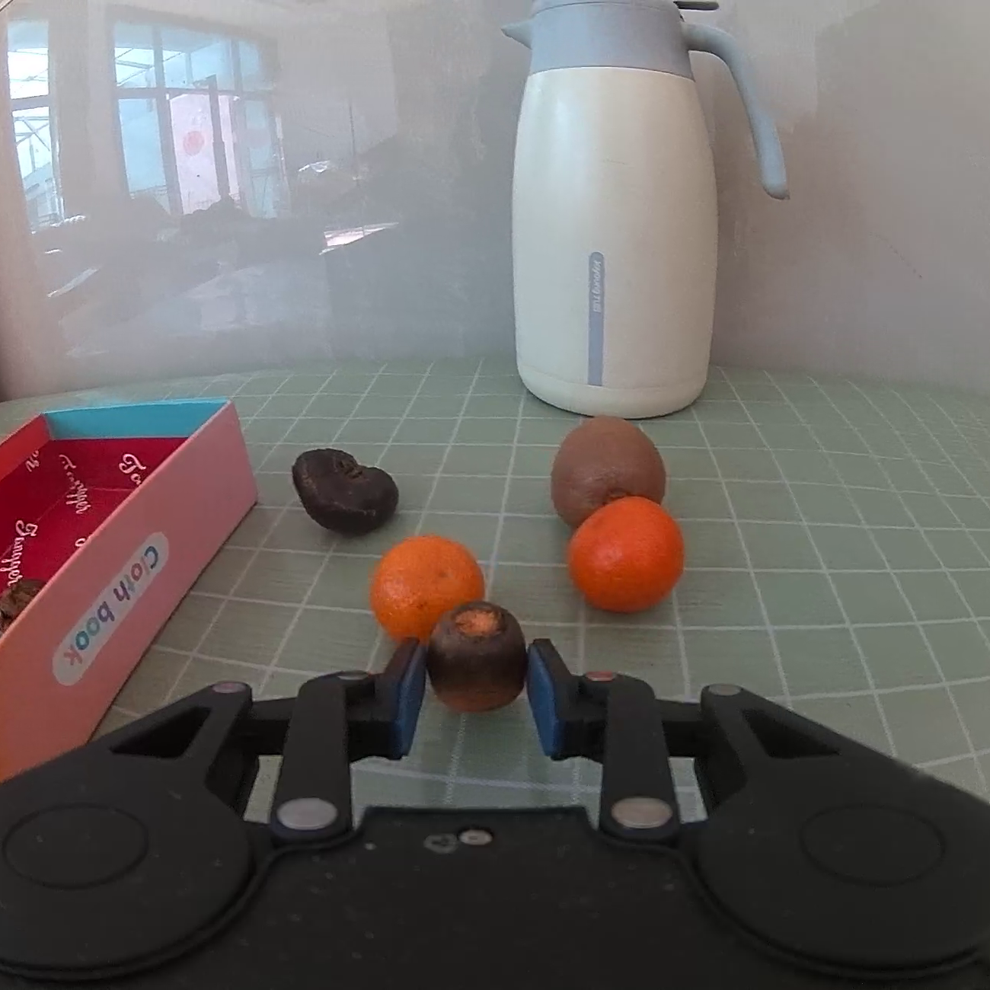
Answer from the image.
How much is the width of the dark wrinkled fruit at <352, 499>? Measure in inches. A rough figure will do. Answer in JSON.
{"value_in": 2}
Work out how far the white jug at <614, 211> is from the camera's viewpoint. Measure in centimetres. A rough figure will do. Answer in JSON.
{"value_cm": 26}
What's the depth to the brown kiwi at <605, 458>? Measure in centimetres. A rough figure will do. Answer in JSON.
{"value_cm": 22}
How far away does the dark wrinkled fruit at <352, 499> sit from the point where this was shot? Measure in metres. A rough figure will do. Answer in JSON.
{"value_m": 0.24}
